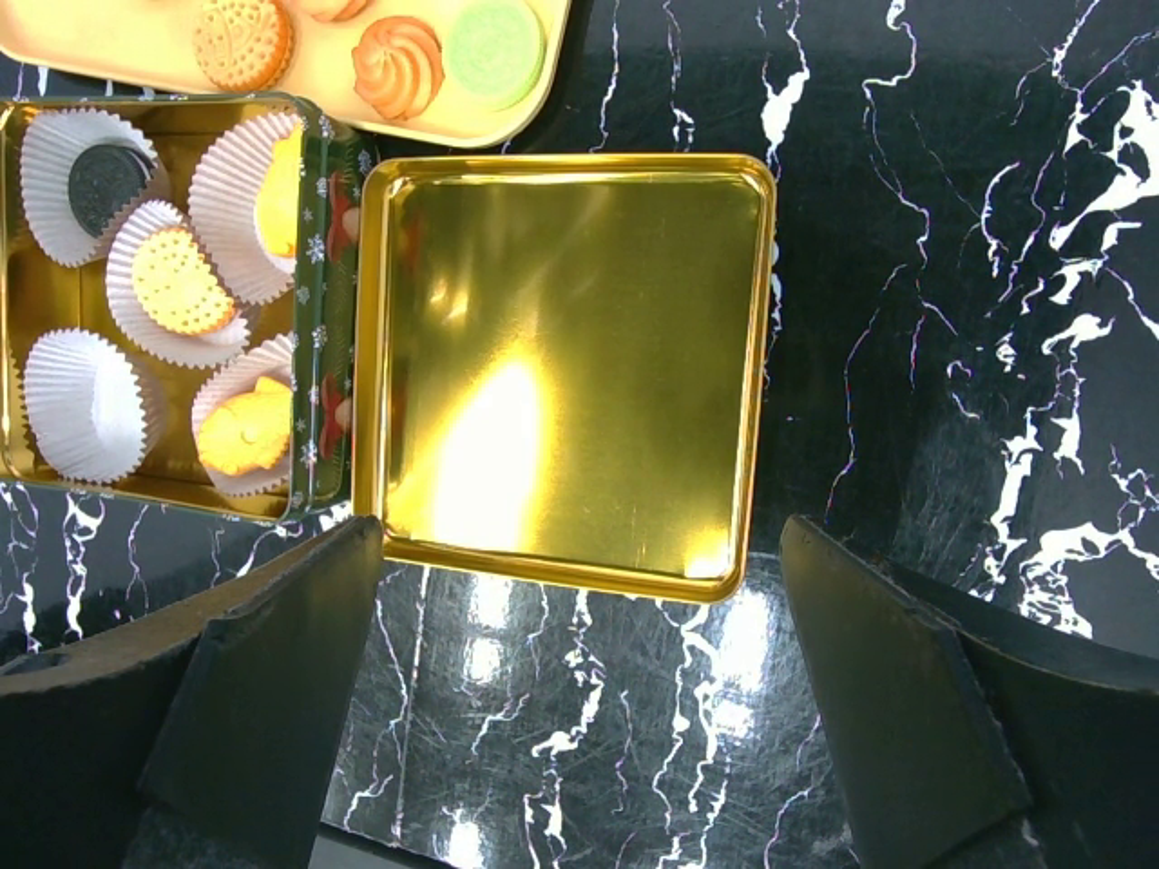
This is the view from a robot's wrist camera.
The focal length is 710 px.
Input: In this photo, which way must the orange tray seen at [127, 40] travel vertically to reach the black cookie seen at [111, 172]: up or down?
Output: down
Input: Picture-wise, does getting the black cookie seen at [111, 172] to the orange cookie seen at [243, 37] require moving it down or up?
Output: up
Input: Assess: is the gold tin seen at [565, 308] narrow enough for a finger spread of 30 centimeters? Yes or no?
Output: Yes.
